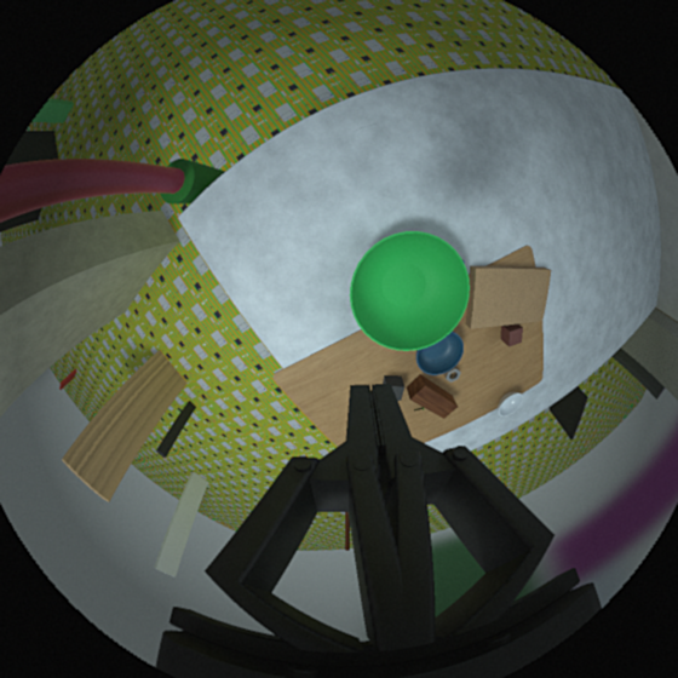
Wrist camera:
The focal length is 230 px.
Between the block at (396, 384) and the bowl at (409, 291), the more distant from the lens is the block.
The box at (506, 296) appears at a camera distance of 0.367 meters.
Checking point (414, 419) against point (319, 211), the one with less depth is point (319, 211).
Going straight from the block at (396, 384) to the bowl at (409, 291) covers 0.188 meters.
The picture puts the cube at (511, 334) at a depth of 0.391 meters.
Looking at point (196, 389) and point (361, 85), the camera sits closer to point (361, 85).
